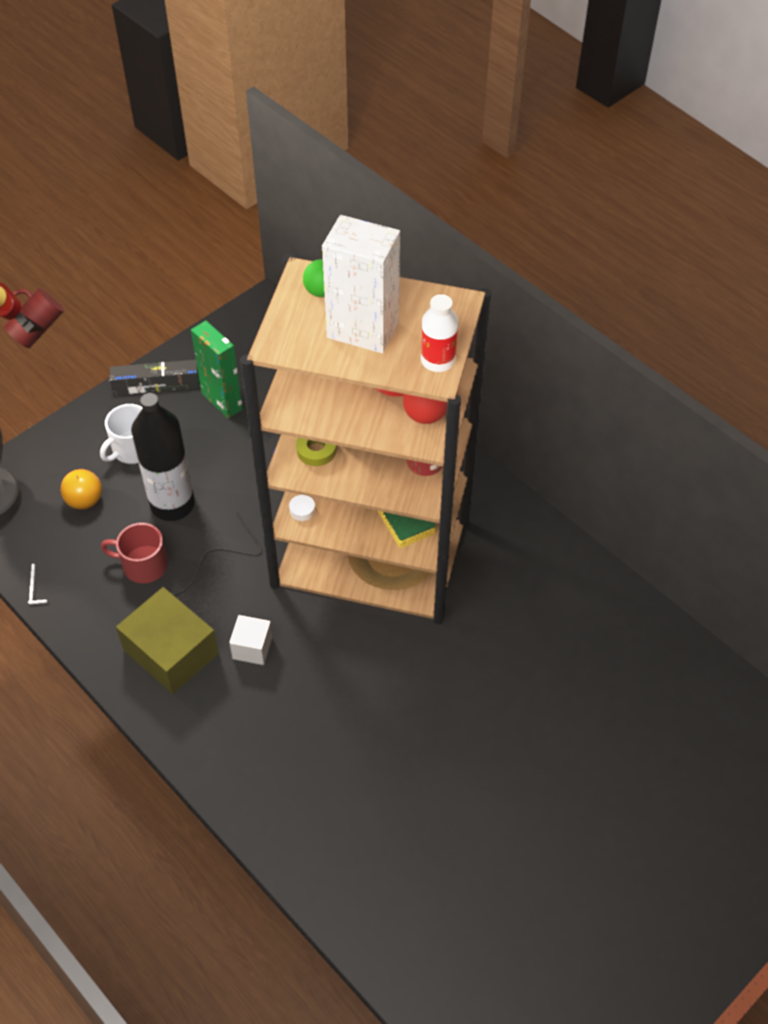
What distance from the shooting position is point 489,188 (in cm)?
410.5

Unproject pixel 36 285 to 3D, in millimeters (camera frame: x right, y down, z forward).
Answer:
(-1040, -678, 3849)

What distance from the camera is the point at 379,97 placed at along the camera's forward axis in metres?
4.372

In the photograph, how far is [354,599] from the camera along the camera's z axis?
2.384m

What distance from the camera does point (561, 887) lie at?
2078mm

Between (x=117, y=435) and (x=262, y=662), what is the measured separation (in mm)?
612

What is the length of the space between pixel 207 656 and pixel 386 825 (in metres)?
0.443

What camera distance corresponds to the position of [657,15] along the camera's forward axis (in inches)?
165.06

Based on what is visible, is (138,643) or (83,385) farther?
(83,385)

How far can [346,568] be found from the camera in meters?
2.423

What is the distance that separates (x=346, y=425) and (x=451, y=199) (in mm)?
2233

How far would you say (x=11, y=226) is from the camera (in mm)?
3998

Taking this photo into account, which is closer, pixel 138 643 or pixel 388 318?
pixel 388 318

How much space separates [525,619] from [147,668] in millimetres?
691

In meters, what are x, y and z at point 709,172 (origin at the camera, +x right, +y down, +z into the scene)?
(1.051, -1.096, 4.152)

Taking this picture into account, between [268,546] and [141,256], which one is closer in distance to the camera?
[268,546]

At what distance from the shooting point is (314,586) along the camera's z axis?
2.399 meters
